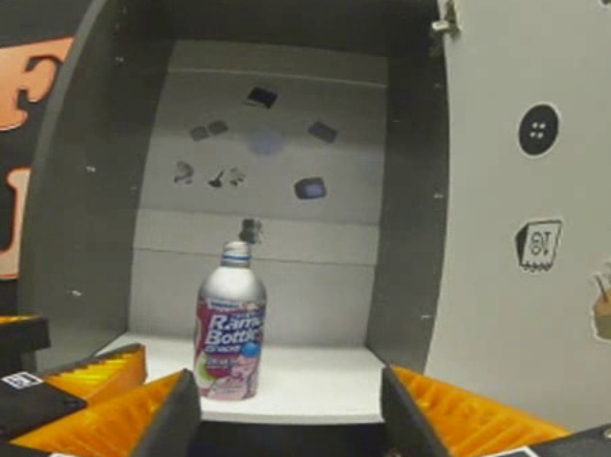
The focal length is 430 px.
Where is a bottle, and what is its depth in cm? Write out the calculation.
Location: (230, 297)
Edge pixels: (196, 316), (262, 324)
Size in pixels = √((262 − 196)² + (324 − 316)²) = 66 px
Real size ≈ 6.5 cm
Depth = focal length × real size ÷ size in pixels = 430 × 6.5 ÷ 66 = 42.3 cm
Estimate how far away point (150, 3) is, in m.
0.508
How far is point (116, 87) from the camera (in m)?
0.467
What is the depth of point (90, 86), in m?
0.392
